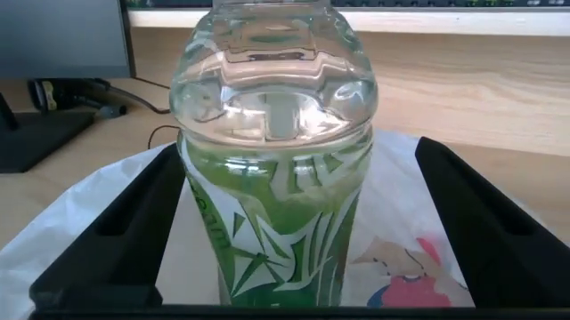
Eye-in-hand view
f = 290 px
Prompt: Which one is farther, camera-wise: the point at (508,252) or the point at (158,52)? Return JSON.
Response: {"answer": "point at (158,52)"}

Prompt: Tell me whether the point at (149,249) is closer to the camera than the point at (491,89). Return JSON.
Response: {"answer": true}

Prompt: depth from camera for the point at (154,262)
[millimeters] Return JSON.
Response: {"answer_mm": 86}

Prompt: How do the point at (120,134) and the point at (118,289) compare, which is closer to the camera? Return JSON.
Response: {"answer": "point at (118,289)"}

